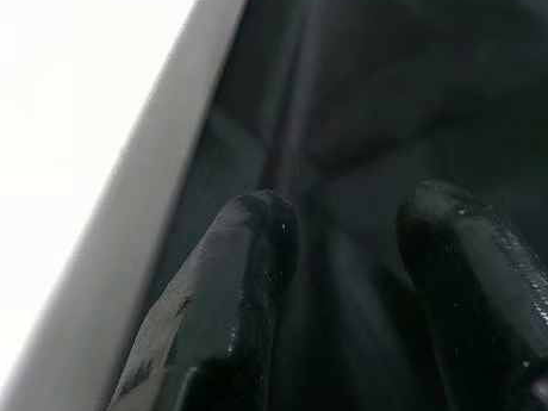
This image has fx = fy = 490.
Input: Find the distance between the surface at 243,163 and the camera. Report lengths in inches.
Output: 5.7 inches.
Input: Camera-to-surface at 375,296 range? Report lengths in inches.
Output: 4.3 inches.
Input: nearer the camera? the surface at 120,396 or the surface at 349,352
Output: The surface at 120,396.
